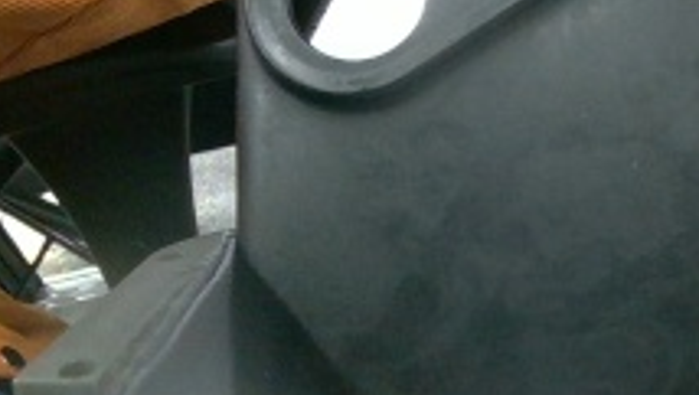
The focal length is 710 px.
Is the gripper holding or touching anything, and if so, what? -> The photo does not clearly show the gripper holding or touching any object.
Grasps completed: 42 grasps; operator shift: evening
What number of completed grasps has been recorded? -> 42 grasps
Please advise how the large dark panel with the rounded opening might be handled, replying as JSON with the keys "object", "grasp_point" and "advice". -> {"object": "large dark panel with a rounded opening", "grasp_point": "the raised rim around the opening", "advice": "If it is free to move, grip the rim firmly and lift slowly, keeping clear of the neighbouring parts."}
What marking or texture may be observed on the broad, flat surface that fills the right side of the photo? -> The surface appears mostly smooth and matt, with faint, cloudy smudges.
Report the depth value at the surface at x=73, y=79. In centimeters, please. Roughly is fine. -> About 39 cm.
